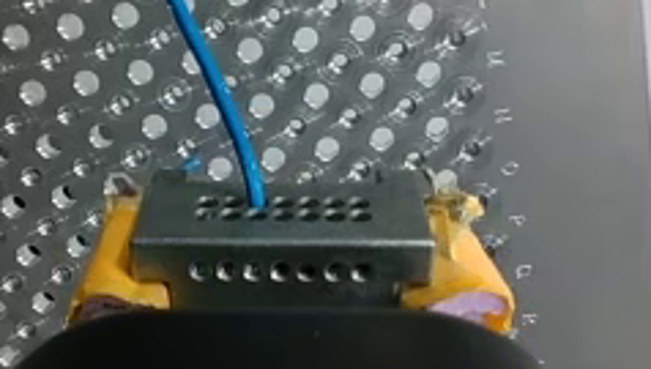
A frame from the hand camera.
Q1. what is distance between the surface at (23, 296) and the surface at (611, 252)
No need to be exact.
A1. 225 millimetres

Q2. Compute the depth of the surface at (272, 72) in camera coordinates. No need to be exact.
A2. 291 millimetres

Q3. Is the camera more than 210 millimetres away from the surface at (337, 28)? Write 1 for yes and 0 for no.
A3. 1

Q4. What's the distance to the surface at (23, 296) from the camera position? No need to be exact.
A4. 317 millimetres

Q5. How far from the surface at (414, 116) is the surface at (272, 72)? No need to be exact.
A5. 53 millimetres

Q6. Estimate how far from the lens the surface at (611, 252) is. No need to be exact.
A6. 311 millimetres

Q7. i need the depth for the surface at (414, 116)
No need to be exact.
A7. 296 millimetres

